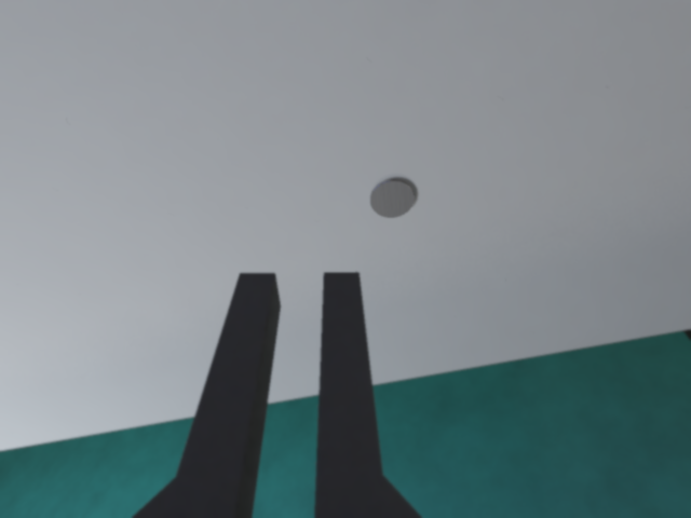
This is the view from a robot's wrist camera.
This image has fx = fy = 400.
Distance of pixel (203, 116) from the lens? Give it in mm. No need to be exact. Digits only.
173

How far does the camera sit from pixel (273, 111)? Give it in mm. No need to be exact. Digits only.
171

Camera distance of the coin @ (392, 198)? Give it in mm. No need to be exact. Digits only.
196

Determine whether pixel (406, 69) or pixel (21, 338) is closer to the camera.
pixel (406, 69)

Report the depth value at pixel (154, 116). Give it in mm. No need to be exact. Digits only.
174

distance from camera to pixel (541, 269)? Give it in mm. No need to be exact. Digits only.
229

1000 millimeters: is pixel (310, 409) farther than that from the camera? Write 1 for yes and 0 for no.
0

